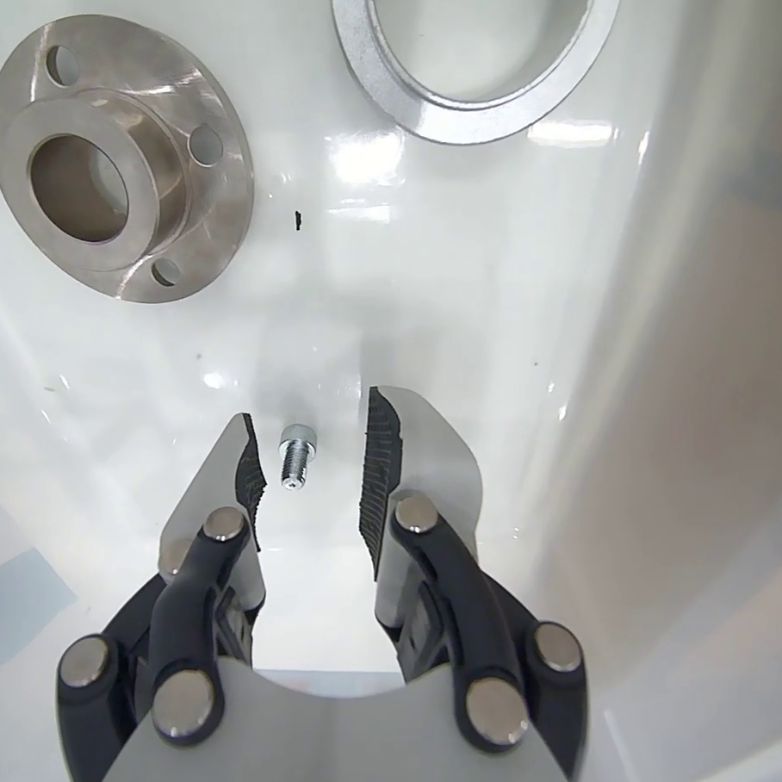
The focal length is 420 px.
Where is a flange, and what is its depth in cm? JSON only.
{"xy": [192, 226], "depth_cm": 9.1}
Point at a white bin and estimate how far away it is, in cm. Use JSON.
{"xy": [675, 416], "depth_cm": 9.9}
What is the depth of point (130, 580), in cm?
21.4
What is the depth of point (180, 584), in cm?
7.5
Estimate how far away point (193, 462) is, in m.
0.155
